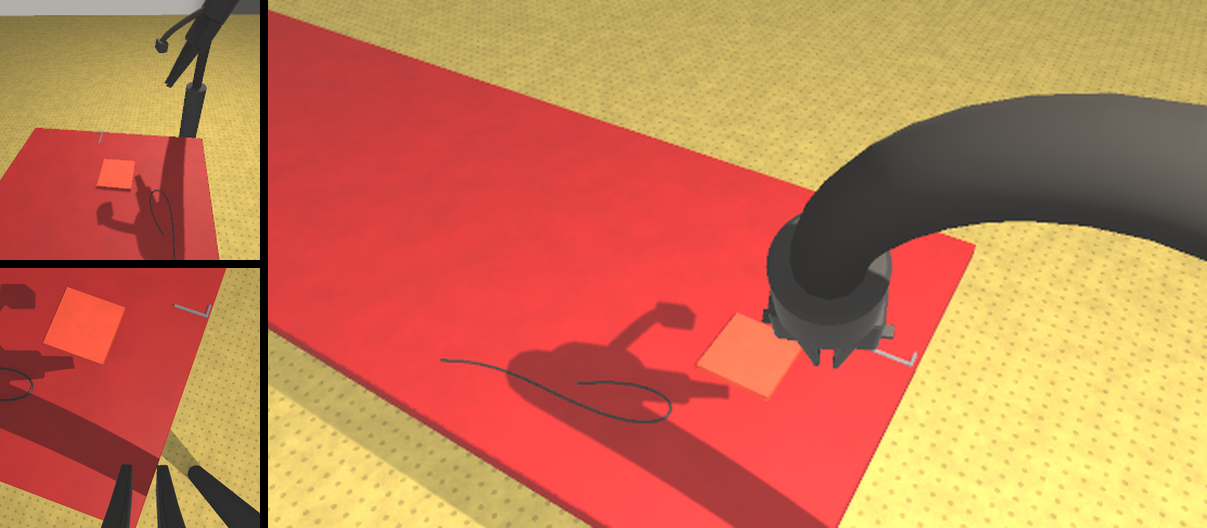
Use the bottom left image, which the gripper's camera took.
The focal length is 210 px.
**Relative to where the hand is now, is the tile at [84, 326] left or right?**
Left

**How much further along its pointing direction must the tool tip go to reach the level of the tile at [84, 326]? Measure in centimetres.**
27.9cm

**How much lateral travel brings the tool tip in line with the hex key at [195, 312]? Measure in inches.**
3.2in to the right

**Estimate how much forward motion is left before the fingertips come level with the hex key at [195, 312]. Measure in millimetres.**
301mm

